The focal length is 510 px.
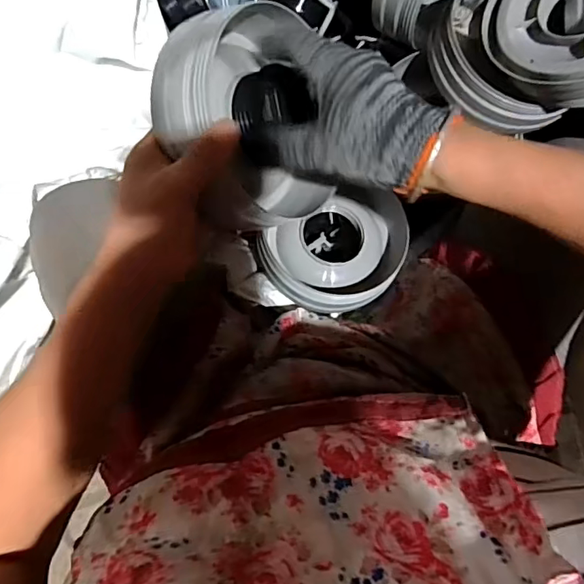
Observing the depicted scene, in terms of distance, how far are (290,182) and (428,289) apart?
190 mm

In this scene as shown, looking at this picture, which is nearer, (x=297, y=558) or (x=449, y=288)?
(x=297, y=558)

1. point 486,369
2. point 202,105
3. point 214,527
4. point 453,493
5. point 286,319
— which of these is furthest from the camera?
point 286,319

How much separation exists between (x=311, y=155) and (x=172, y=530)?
222mm

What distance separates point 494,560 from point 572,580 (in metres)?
0.028

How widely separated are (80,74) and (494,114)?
0.411m

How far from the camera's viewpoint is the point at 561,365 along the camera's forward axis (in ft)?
1.507

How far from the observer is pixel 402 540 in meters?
0.243

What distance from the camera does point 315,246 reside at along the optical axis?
2.114 ft

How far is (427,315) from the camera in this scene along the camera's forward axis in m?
0.501

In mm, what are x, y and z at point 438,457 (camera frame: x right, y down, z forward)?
(77, 86, 278)

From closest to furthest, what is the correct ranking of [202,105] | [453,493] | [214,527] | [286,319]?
[453,493] < [214,527] < [202,105] < [286,319]

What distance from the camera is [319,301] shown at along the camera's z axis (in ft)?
1.822

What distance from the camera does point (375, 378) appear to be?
0.452m

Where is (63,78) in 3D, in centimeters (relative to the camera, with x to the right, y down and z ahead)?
(-22.7, -21.3, 49.4)

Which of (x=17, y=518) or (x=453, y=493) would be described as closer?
(x=453, y=493)

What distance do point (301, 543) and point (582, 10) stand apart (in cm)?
48.2

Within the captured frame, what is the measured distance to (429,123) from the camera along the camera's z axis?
0.293 metres

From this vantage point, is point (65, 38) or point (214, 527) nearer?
point (214, 527)

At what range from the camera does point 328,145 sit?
12.05 inches

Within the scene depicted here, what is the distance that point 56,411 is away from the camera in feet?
1.058

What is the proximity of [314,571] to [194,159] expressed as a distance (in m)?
0.222

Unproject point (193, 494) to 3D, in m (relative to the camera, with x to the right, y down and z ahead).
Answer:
(-0.053, 0.107, 0.290)
